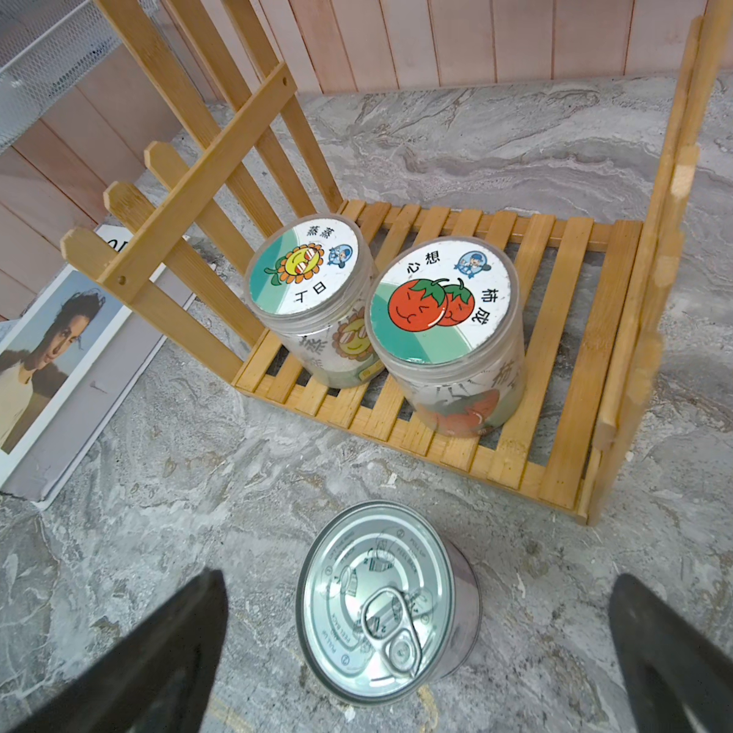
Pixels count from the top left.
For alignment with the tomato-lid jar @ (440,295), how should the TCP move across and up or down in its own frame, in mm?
Shift 11 millimeters right and 20 millimeters up.
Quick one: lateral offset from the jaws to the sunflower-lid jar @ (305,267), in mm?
For the sunflower-lid jar @ (305,267): 72 millimeters left.
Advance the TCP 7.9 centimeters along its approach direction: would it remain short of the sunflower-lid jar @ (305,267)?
Yes
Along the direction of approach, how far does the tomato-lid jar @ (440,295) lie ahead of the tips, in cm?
14.6 centimeters along the approach axis.
